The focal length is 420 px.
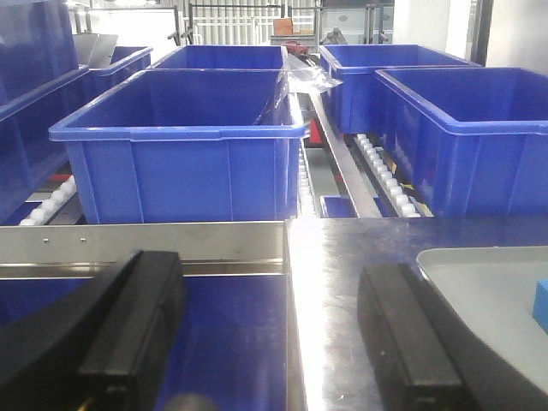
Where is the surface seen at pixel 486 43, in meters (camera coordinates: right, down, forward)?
(0.702, -0.442, 1.309)

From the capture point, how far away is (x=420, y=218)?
0.617 m

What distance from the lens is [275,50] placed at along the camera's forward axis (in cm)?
143.5

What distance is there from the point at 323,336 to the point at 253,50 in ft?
4.011

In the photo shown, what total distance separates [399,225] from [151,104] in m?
0.662

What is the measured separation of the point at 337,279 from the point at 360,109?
2.325 ft

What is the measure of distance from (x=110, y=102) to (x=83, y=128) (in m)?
0.218

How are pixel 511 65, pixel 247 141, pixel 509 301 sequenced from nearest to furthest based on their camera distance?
pixel 509 301 < pixel 247 141 < pixel 511 65

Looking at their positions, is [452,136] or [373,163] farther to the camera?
[373,163]

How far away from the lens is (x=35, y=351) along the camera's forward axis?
70mm

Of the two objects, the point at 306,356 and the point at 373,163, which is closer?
the point at 306,356

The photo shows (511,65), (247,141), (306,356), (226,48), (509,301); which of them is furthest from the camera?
(226,48)

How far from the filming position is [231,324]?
109.1 cm

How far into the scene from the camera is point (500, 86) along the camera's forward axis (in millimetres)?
1006

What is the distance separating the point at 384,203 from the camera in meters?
0.824

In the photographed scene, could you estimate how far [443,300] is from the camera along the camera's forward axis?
422mm

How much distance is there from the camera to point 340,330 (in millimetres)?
379

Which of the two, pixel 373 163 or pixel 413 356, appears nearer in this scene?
pixel 413 356

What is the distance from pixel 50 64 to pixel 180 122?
0.973ft

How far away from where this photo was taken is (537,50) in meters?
1.056

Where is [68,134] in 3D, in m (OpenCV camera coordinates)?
(-0.257, -0.071, 0.576)

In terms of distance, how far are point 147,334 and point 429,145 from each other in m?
0.663

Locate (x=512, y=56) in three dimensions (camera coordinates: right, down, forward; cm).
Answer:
(69.7, -35.9, 116.7)
